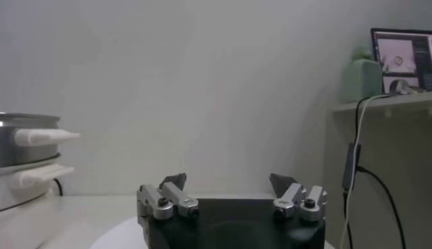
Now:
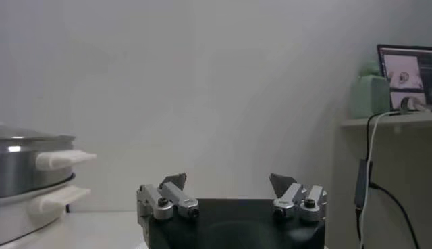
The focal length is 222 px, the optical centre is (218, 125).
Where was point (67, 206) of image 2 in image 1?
[59, 188]
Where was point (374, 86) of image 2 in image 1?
[365, 70]
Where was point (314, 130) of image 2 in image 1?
[305, 116]
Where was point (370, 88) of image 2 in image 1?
[362, 73]
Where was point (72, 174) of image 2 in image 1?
[57, 154]
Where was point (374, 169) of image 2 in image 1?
[362, 153]
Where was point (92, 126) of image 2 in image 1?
[82, 110]
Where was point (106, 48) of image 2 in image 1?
[95, 32]
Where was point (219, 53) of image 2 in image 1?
[209, 37]
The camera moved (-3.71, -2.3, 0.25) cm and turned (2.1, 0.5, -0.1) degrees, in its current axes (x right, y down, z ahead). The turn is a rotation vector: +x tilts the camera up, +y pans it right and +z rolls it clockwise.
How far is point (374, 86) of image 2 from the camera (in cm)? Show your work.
In image 1: (365, 70)
Lens distortion: small
Without the rotation = (365, 70) rotated by (-2.1, -0.5, 0.1) degrees = (361, 79)
Shift in x = 361 - 374 = -13 px
Pixels from centre = 361 - 218 = 143 px
Depth = (focal length * move right - pixels from centre * move ahead) / shift = (222 * (-3.71) - 143 * 0.25) / (-13) = (-823.62 - 35.75) / (-13) = -859.37 / (-13) = 66.1 cm
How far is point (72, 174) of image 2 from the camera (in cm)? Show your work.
In image 1: (57, 154)
Lens distortion: small
Without the rotation = (57, 154) rotated by (-2.1, -0.5, 0.1) degrees = (53, 162)
Shift in x = 53 - 72 = -19 px
Pixels from centre = 53 - 218 = -165 px
Depth = (focal length * move right - pixels from centre * move ahead) / shift = (222 * (-3.71) - (-165) * 0.25) / (-19) = (-823.62 - (-41.25)) / (-19) = -782.37 / (-19) = 41.2 cm
